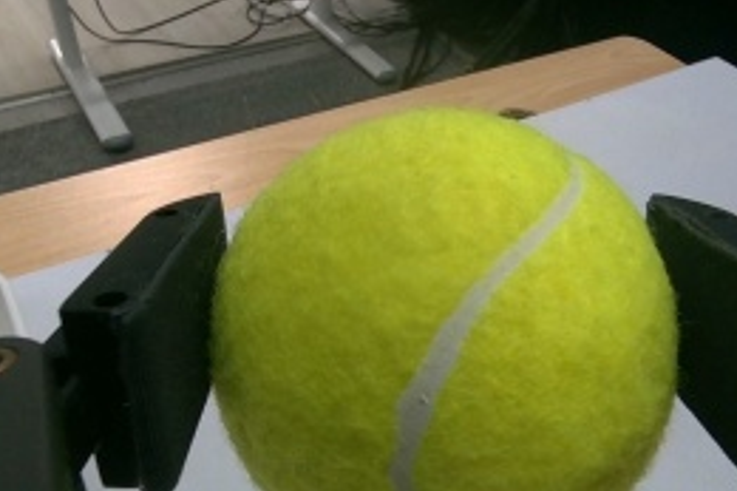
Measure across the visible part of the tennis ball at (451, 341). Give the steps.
Physical size ≈ 6.7 cm
Edge pixels: (214, 341), (676, 341)
Size in pixels = 676 − 214 = 462 px
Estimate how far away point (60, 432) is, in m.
0.064
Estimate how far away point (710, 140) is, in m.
0.508
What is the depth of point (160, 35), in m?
1.929
